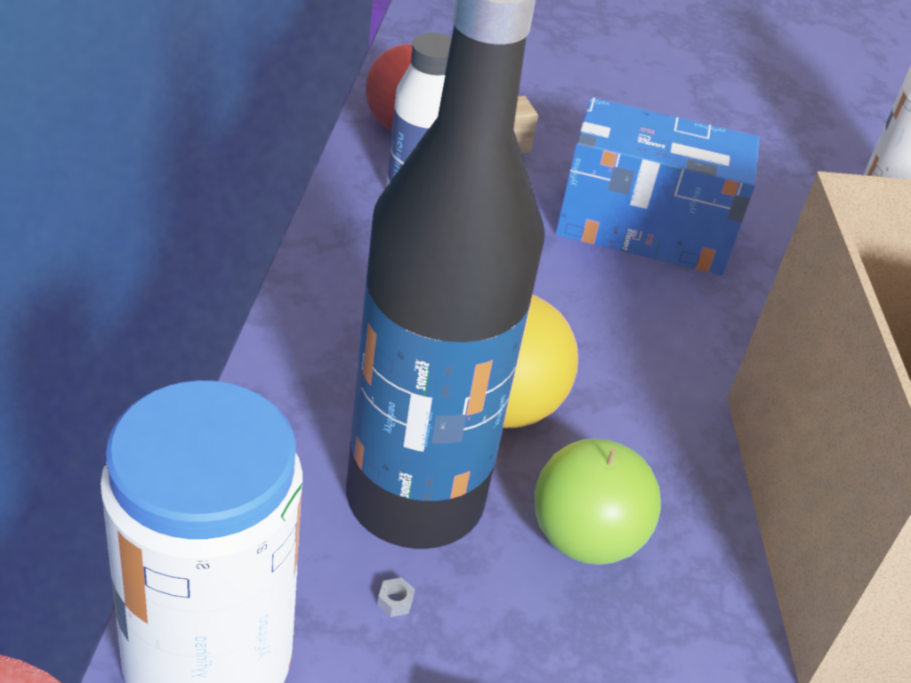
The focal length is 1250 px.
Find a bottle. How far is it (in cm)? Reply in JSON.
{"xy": [447, 297], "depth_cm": 52.5}
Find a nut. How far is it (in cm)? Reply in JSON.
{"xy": [396, 589], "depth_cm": 62.2}
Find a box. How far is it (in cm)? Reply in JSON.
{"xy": [658, 186], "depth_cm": 80.3}
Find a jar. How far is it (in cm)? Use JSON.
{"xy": [203, 535], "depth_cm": 46.3}
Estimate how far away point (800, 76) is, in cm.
104.5
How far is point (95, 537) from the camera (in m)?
1.070
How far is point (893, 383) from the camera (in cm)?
53.6
